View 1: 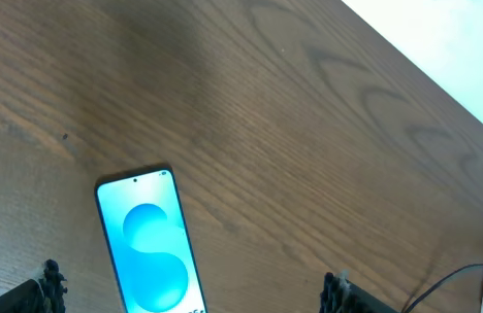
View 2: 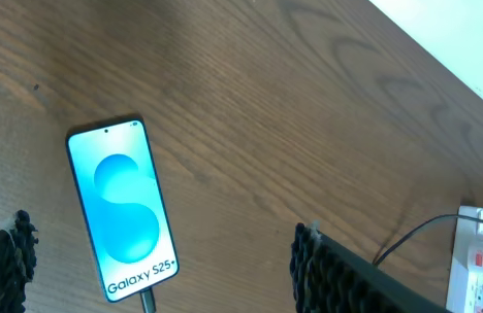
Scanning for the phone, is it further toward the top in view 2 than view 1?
yes

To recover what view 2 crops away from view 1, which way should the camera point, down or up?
up

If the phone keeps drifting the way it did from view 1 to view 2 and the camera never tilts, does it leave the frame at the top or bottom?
top

